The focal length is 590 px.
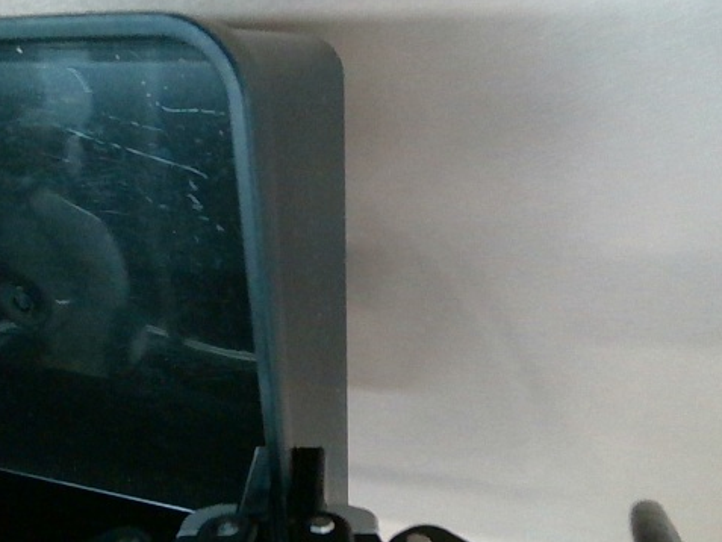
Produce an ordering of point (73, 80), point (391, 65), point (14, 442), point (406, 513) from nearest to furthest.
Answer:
1. point (73, 80)
2. point (391, 65)
3. point (14, 442)
4. point (406, 513)

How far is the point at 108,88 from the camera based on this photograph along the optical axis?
19.2 cm

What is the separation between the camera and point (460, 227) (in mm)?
238

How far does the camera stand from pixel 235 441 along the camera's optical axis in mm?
251

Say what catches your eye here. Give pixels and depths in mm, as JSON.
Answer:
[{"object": "thin wall", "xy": [294, 233], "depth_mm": 127}]

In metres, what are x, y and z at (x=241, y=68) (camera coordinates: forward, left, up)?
(0.096, 0.020, 0.034)

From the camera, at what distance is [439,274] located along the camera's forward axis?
249 millimetres

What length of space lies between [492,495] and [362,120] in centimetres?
19.8

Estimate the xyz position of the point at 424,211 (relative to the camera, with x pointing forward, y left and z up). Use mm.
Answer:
(237, -25, 24)

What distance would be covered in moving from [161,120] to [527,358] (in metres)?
0.178

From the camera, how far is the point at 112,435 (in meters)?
0.258

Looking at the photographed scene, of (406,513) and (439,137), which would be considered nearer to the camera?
(439,137)

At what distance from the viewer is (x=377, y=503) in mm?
316

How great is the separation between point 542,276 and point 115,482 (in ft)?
0.693

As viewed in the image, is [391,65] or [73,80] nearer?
[73,80]

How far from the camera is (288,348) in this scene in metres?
0.124

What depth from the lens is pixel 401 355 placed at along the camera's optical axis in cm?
27.1

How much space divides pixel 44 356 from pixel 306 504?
0.176 m
